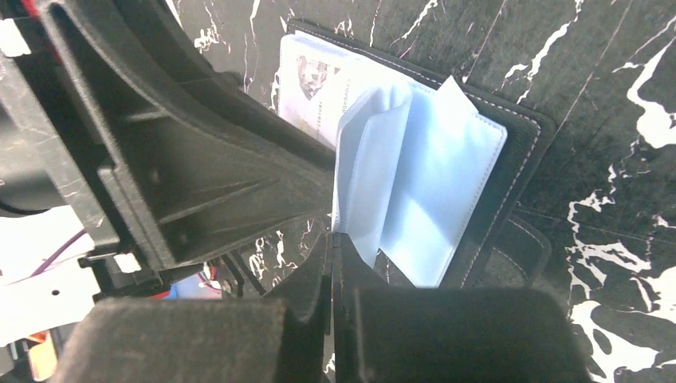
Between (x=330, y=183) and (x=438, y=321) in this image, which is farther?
(x=330, y=183)

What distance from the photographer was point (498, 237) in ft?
0.481

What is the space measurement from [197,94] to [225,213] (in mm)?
50

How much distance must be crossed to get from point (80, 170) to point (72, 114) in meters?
0.019

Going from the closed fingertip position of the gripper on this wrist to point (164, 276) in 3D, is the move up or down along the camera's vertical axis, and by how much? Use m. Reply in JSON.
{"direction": "down", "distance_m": 0.084}

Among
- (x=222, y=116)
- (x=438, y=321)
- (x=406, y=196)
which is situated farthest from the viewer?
(x=406, y=196)

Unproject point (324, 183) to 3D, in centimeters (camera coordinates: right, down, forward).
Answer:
(-0.6, -0.5, 15.2)

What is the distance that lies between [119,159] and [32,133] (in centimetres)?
2.6

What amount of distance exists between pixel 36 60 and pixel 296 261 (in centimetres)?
23.0

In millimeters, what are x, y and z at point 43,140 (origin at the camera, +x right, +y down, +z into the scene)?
(-94, -18, 109)

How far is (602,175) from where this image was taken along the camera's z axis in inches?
4.44

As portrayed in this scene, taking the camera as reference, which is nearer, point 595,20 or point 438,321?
point 438,321

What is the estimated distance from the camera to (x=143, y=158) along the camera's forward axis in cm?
12.3

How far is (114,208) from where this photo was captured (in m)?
0.127

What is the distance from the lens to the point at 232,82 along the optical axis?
290 millimetres

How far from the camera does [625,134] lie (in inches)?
4.13

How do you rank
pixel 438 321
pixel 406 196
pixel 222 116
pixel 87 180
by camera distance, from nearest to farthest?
pixel 438 321 < pixel 87 180 < pixel 222 116 < pixel 406 196

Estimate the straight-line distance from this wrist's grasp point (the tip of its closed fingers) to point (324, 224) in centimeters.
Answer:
10.2

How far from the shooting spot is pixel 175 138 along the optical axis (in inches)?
5.03

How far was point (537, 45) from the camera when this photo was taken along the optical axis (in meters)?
0.115

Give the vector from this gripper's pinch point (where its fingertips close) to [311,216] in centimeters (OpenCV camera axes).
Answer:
(-1.1, -0.9, 1.0)

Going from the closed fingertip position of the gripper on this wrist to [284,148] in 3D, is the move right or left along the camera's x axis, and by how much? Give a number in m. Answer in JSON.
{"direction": "left", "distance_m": 0.021}

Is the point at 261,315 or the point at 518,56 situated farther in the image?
the point at 518,56

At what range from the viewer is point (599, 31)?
0.335 feet

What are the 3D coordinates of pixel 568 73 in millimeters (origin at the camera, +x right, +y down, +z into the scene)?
(75, -39, 111)

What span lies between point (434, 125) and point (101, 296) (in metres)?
0.430

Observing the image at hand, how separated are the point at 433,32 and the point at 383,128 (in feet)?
0.150
